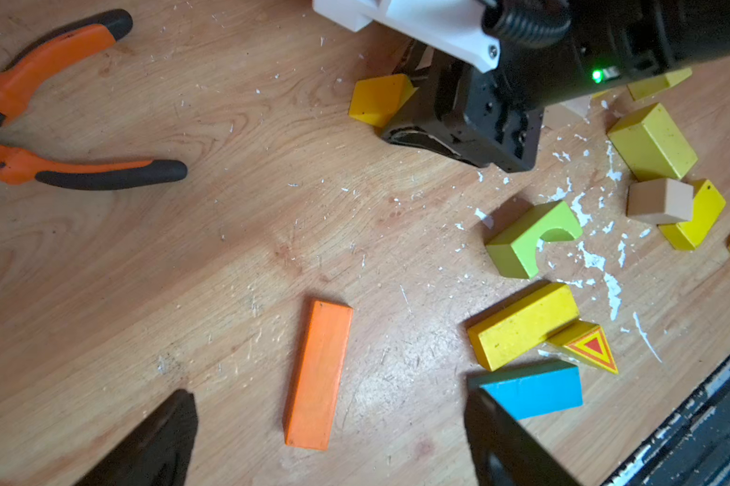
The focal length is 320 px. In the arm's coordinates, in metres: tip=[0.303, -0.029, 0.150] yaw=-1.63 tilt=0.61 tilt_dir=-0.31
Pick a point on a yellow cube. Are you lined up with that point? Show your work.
Yellow cube: at (655, 150)
Where the gripper would land, going straight down: (296, 324)
Gap right in the picture ≈ 0.300 m
Gap up in the picture ≈ 0.129 m
Picture right, in the arm's axes = (cos(yaw), sin(yaw)) = (cos(-1.63), sin(-1.63)) = (-0.059, -0.998)
Picture up, in the arm's axes = (-sin(yaw), cos(yaw)) = (0.998, -0.059)
Move = gap right * picture right + gap up * picture up = 0.300 * (-0.059, -0.998) + 0.129 * (0.998, -0.059) = (0.111, -0.307) m
New position = tip + move = (0.303, -0.029) + (0.111, -0.307) = (0.414, -0.336) m
Distance to move = sqrt(0.111^2 + (-0.307)^2) = 0.326 m
Lined up (within 0.02 m)? 0.326 >= 0.02, so no
